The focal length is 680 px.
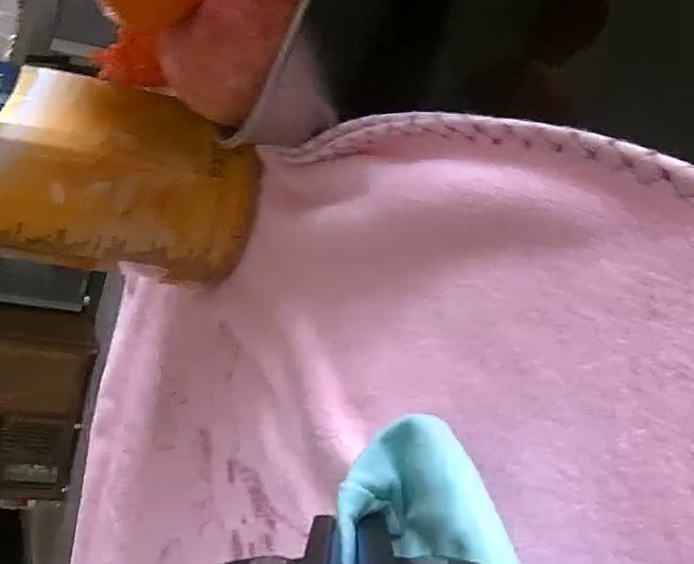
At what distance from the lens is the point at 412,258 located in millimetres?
193

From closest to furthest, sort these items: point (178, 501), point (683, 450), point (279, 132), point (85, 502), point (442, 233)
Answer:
point (683, 450)
point (442, 233)
point (279, 132)
point (178, 501)
point (85, 502)

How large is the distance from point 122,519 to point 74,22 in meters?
1.81

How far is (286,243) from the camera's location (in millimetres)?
262

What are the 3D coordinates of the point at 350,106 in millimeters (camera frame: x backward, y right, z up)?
(-231, 1, 61)

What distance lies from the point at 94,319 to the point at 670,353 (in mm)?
2421

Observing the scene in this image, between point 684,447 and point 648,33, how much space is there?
0.300 feet

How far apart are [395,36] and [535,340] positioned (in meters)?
0.12

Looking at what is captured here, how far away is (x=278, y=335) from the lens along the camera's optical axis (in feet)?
0.84

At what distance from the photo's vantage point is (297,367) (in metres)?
0.24

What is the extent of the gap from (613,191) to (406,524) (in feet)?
0.28

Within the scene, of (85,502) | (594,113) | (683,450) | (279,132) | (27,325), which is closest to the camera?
(683,450)

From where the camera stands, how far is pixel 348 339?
216 millimetres

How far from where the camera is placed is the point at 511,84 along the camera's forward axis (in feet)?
0.58

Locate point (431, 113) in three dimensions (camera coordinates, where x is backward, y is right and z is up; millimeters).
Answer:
(-187, 23, 48)

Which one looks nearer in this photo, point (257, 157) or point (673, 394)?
point (673, 394)

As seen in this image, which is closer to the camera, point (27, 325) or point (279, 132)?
point (279, 132)

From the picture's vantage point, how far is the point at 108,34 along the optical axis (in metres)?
1.88

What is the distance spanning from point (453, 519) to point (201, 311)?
0.22 meters

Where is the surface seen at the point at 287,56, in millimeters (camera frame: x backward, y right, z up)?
(-210, -19, 73)

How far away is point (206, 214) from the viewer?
0.29 meters

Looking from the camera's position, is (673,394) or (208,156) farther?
(208,156)

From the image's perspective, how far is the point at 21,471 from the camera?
7.767 ft
